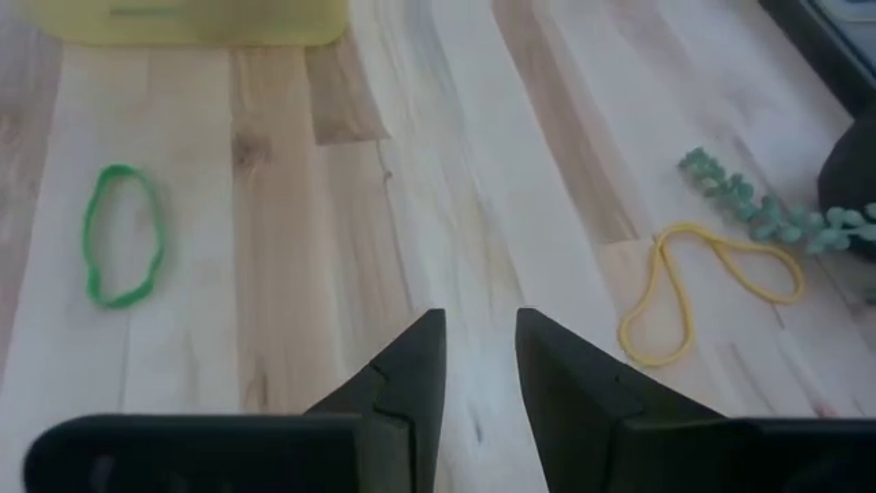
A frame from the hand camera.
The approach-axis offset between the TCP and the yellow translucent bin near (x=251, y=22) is 19.6 cm.
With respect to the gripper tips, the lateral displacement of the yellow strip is 10.6 cm to the right.
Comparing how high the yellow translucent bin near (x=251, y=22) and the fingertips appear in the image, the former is higher.
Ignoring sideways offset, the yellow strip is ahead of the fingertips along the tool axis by 12.3 cm.
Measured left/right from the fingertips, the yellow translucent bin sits 12.3 cm to the left.
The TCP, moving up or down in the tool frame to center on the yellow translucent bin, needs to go 8.9 cm up.
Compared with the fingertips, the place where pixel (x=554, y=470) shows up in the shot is lower.
